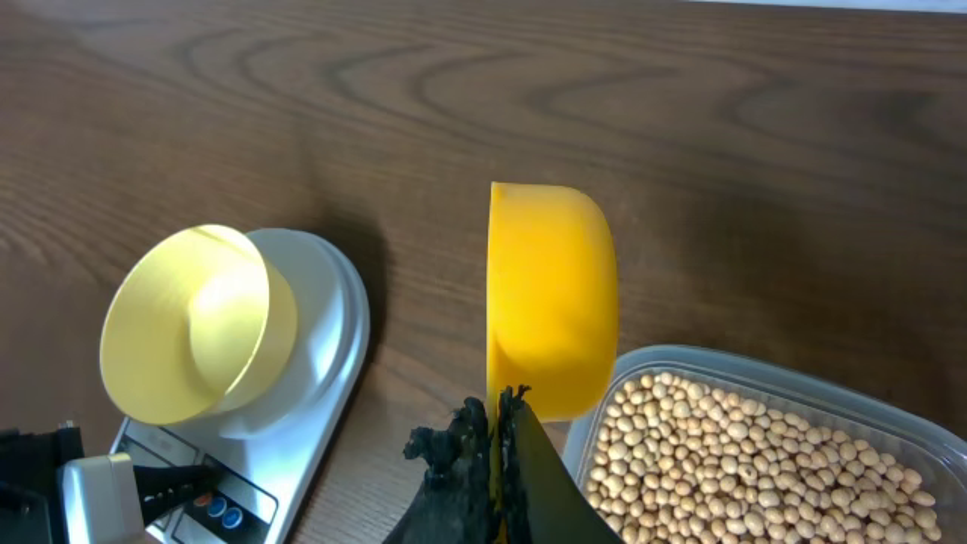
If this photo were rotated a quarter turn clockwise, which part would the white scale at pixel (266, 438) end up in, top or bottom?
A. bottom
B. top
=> B. top
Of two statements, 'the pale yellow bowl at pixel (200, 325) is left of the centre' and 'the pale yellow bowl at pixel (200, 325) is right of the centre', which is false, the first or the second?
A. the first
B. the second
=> B. the second
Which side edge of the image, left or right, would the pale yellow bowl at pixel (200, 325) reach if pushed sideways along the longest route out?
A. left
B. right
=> B. right
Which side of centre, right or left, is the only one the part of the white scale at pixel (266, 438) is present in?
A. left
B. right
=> A. left
